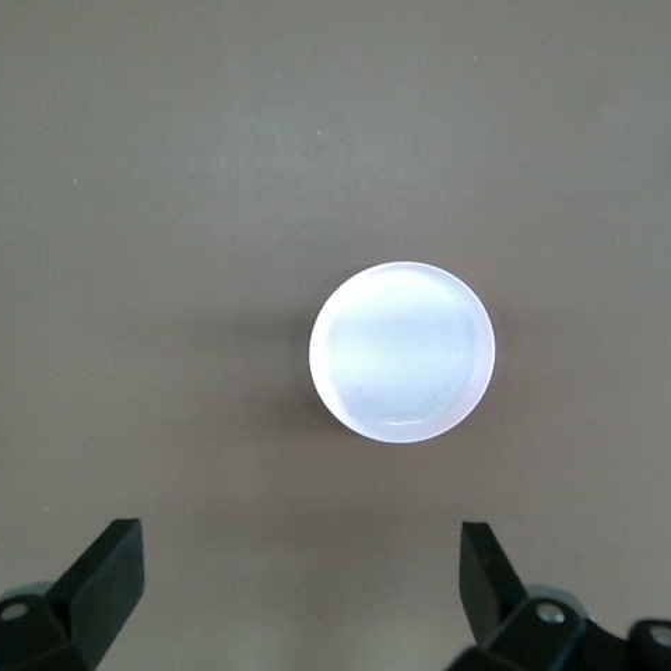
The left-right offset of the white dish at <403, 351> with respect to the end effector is 3.0 inches right.
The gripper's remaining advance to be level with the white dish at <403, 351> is 15.5 inches.
